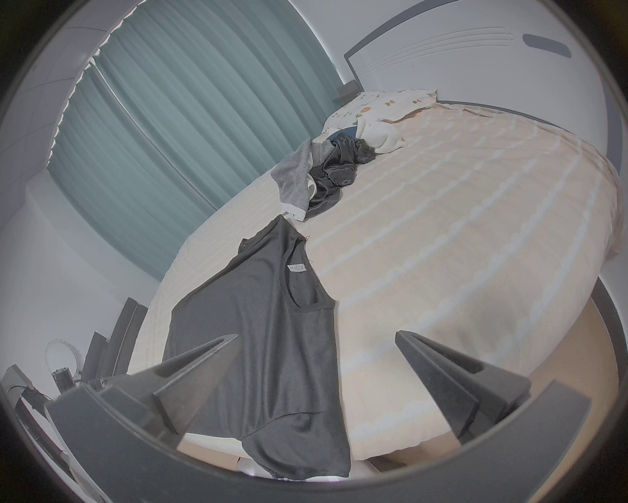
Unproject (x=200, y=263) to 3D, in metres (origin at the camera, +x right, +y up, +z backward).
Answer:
(-0.520, -0.054, -0.697)

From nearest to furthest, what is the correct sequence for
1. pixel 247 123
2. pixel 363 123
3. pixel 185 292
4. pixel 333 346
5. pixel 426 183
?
pixel 333 346, pixel 426 183, pixel 363 123, pixel 185 292, pixel 247 123

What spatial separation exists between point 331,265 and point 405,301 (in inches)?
5.34

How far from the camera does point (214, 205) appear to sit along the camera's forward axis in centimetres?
158.9

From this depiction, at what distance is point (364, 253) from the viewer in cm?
26.9

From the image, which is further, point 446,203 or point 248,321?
point 248,321

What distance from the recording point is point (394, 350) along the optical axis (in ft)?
0.530

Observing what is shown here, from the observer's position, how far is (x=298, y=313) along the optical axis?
25.8 centimetres

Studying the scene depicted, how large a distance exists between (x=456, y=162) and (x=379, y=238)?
0.856 ft

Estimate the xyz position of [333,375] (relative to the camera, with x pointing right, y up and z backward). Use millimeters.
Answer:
(24, -148, -175)

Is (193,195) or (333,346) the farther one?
(193,195)

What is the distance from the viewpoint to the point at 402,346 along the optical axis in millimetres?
81

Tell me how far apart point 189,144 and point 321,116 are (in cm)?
124.3

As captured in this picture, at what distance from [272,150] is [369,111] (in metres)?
1.072

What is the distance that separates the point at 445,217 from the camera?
223 millimetres

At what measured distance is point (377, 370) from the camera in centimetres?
15.7

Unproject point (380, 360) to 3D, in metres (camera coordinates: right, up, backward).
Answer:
(0.075, -0.122, -0.163)

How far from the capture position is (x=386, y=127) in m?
0.391

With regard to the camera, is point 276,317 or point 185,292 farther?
point 185,292

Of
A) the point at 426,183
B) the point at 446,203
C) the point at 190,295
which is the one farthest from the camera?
the point at 190,295

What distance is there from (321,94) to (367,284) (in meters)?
1.743

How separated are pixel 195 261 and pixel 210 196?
3.526ft

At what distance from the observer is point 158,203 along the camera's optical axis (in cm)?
140.5
